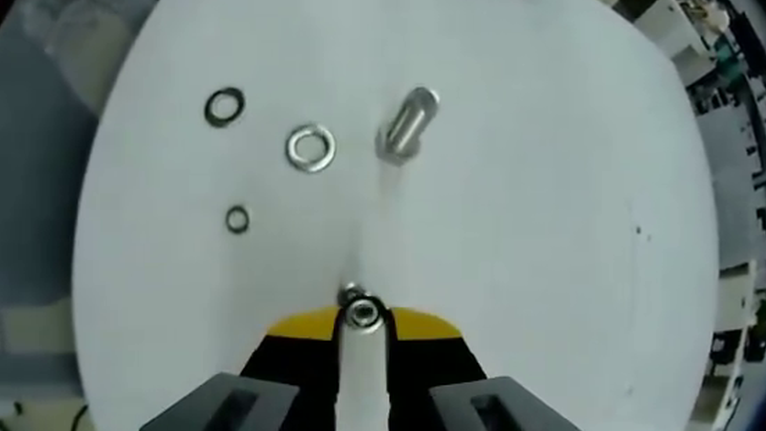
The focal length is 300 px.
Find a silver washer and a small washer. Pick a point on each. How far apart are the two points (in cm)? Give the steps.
Silver washer: pixel (306, 166), depth ≈ 20.0 cm
Small washer: pixel (220, 121), depth ≈ 20.3 cm
Difference across the image ≈ 7.6 cm
Depth difference = 20.3 − 20.0 = 0.3 cm
Straight-line distance = √(difference across the image² + depth difference²) = √(7.6² + 0.3²) = 7.6 cm
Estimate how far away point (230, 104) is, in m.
0.21
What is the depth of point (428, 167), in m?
0.21
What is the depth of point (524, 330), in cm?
18.5
